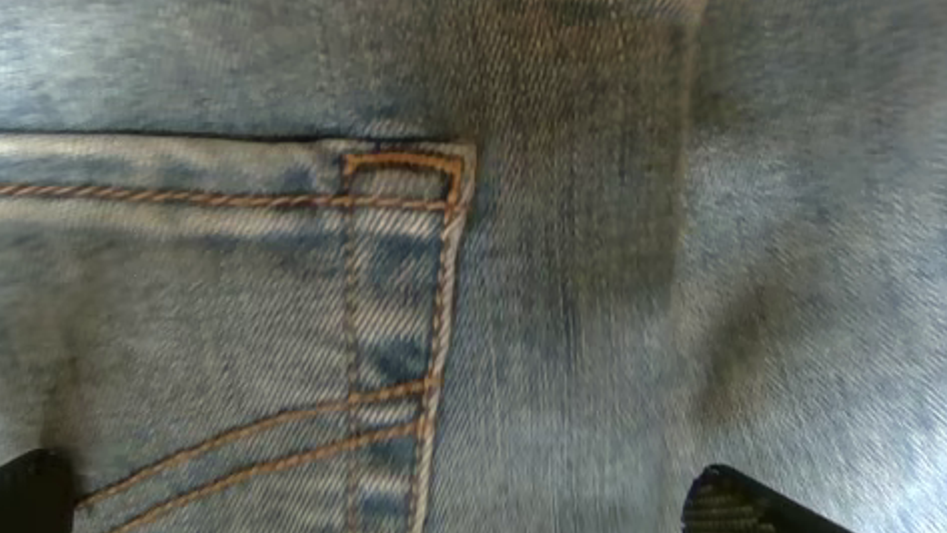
Operator: What two moves in the plane at right angles to the fingers would put the TCP in line with the jeans at x=417, y=217?
[1] right by 0.3 inches / down by 1.3 inches
[2] right by 0.3 inches / up by 1.3 inches
Robot: 2
Operator: What's the along-axis gap between the gripper tips and the jeans at x=417, y=217?
[1] 2.1 inches
[2] 1.0 inches
Robot: 2
